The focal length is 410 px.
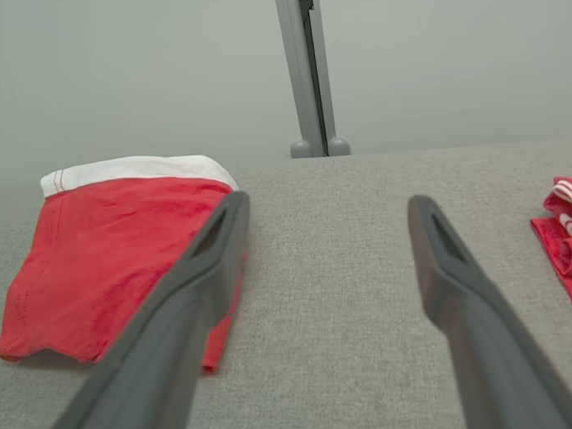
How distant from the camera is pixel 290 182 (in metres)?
0.407

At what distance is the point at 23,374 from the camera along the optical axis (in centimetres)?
27.2

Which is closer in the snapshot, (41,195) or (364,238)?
(364,238)

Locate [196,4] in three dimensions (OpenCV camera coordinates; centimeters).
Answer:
(-14.1, -33.0, 62.6)

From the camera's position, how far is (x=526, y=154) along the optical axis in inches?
14.82

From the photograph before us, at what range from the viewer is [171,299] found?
3.05 inches

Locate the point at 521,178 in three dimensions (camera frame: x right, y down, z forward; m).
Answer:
(0.211, -0.032, 0.340)

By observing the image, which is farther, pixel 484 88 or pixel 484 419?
pixel 484 88

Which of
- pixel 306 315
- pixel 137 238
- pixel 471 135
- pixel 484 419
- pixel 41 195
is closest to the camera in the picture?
pixel 484 419

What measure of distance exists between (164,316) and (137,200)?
0.802 feet

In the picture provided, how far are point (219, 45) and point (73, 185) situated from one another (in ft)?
1.377

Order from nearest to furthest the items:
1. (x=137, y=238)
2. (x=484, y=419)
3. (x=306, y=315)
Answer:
(x=484, y=419) < (x=306, y=315) < (x=137, y=238)

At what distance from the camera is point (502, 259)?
0.265m

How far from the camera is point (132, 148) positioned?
32.07 inches

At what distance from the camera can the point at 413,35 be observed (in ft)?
1.929

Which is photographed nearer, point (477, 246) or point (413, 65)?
point (477, 246)

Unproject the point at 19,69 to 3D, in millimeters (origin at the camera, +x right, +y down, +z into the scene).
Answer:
(-483, -265, 759)

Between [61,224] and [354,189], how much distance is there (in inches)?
9.28

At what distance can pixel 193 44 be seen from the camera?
0.667m

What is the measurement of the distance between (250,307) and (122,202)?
12.0 cm

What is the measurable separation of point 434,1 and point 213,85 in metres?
0.385

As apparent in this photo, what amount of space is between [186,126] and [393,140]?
38.2cm

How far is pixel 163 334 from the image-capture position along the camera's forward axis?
0.071 meters
